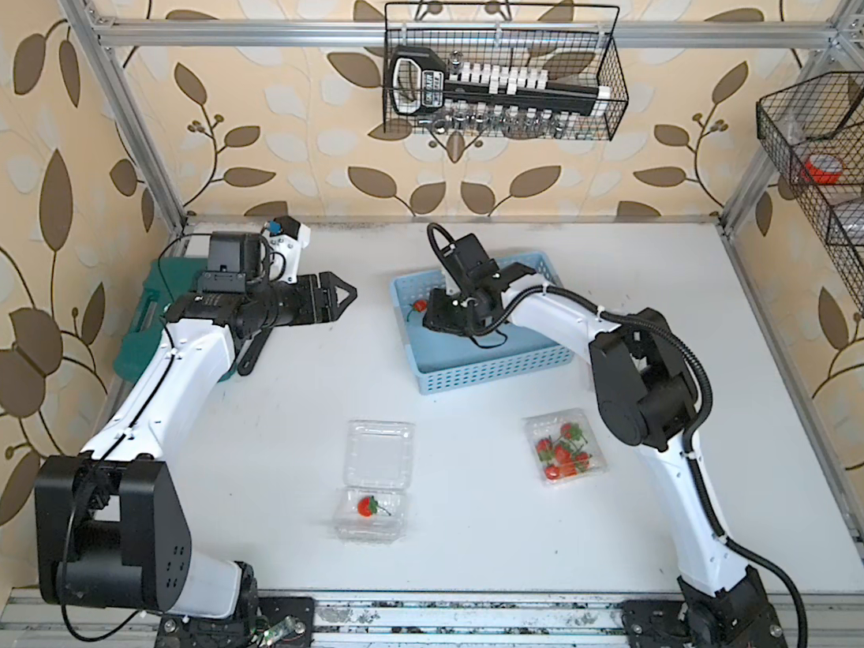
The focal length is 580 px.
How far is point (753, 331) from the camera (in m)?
1.07
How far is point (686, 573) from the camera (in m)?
0.67
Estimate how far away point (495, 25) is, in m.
0.93
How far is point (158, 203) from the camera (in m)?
1.22
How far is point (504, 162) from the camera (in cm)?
115.8
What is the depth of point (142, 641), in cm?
75.0
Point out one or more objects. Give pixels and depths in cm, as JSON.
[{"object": "strawberry in left clamshell", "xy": [368, 506], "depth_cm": 84.1}, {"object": "black white tool set", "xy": [422, 83], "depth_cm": 86.0}, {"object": "red tape roll", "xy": [809, 174], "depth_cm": 83.7}]
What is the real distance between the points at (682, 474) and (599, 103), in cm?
52.0
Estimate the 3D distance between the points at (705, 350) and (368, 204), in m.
0.71
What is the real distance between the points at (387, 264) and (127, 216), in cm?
52.4
